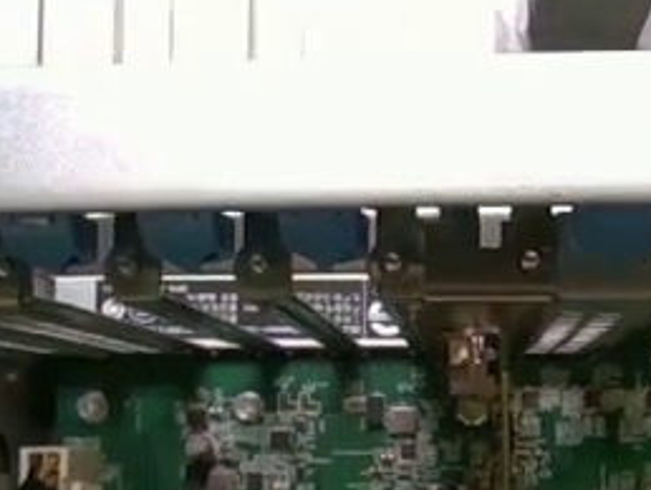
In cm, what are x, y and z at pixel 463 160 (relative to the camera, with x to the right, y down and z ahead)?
(1.5, -0.9, 10.9)

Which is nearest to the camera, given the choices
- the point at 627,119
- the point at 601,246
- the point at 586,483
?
the point at 627,119

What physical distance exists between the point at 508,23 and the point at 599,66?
0.182 meters

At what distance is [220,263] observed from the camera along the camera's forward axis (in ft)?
0.509

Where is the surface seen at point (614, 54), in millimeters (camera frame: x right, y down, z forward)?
(31, -20, 109)

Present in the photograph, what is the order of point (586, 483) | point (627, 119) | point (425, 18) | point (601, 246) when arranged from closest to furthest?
1. point (627, 119)
2. point (601, 246)
3. point (586, 483)
4. point (425, 18)

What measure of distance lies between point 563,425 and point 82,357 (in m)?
0.129

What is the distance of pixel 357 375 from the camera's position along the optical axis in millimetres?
259

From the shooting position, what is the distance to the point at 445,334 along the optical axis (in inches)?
7.90

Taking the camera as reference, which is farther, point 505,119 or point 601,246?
point 601,246

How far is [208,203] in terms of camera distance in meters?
0.113

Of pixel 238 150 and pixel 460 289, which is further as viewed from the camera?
pixel 460 289

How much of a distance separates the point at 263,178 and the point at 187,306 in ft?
0.223

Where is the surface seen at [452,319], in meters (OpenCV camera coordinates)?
(0.022, 0.013, 0.174)

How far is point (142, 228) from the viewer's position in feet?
0.468

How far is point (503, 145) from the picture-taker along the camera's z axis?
0.355 feet

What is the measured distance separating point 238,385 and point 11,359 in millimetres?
58

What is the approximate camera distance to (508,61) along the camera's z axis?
110 millimetres

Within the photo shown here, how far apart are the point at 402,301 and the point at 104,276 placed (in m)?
0.046

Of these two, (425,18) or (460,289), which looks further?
(425,18)

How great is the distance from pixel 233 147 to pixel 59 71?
0.071 feet

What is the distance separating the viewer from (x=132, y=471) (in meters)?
0.262

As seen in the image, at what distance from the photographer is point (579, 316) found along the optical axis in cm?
16.4
